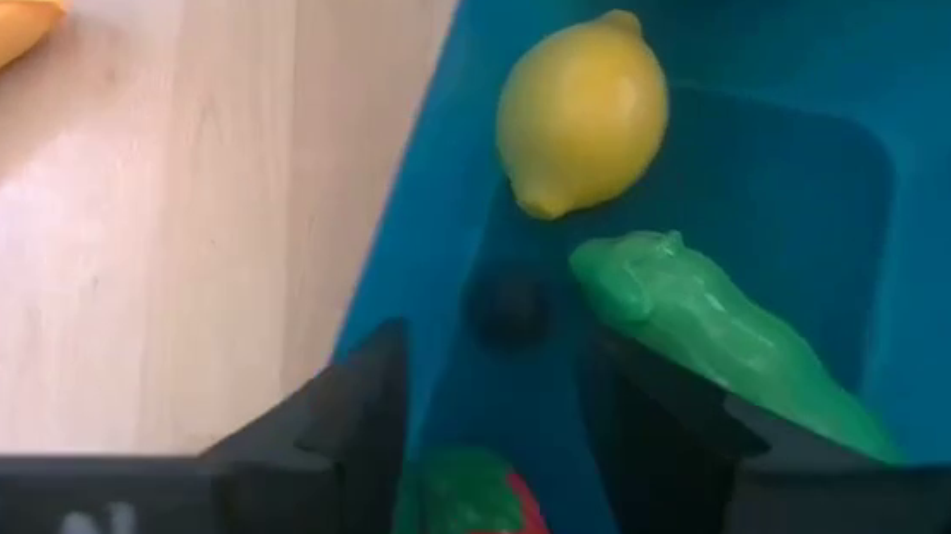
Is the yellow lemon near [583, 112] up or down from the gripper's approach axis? up
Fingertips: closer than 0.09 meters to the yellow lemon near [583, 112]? yes
